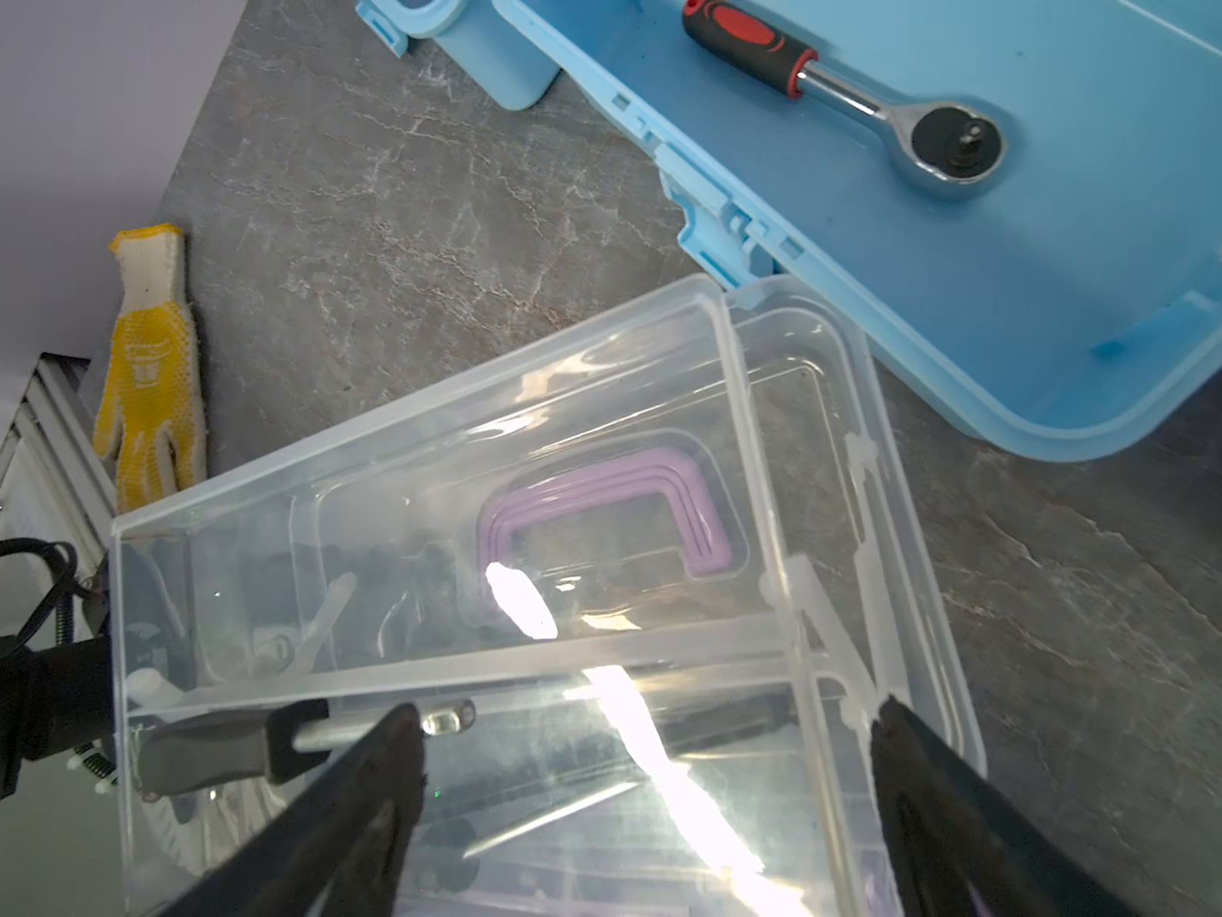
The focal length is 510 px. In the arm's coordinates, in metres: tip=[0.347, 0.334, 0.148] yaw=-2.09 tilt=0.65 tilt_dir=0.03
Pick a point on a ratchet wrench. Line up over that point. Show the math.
Ratchet wrench: at (945, 144)
Spot straight below the gripper: (758, 600)
Gap right in the picture ≈ 0.073 m
Gap up in the picture ≈ 0.163 m
Picture right, in the arm's axes = (cos(yaw), sin(yaw)) = (cos(-2.09), sin(-2.09)) = (-0.496, -0.868)
Picture up, in the arm's axes = (-sin(yaw), cos(yaw)) = (0.868, -0.496)
Move = gap right · picture right + gap up · picture up = 0.073 · (-0.496, -0.868) + 0.163 · (0.868, -0.496) = (0.105, -0.144) m
Target = tip + move = (0.347, 0.334) + (0.105, -0.144) = (0.452, 0.190) m
Distance to move = √(0.105² + (-0.144)²) = 0.178 m
Lined up before moving (within 0.02 m)? 0.178 ≥ 0.02, so no
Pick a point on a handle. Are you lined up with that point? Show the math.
Handle: at (752, 46)
Spot straight below the gripper: (758, 600)
Gap right in the picture ≈ 0.003 m
Gap up in the picture ≈ 0.218 m
Picture right, in the arm's axes = (cos(yaw), sin(yaw)) = (cos(-2.09), sin(-2.09)) = (-0.496, -0.868)
Picture up, in the arm's axes = (-sin(yaw), cos(yaw)) = (0.868, -0.496)
Move = gap right · picture right + gap up · picture up = 0.003 · (-0.496, -0.868) + 0.218 · (0.868, -0.496) = (0.188, -0.111) m
Target = tip + move = (0.347, 0.334) + (0.188, -0.111) = (0.535, 0.223) m
Distance to move = √(0.188² + (-0.111)²) = 0.218 m
Lined up (within 0.02 m)? 0.218 ≥ 0.02, so no
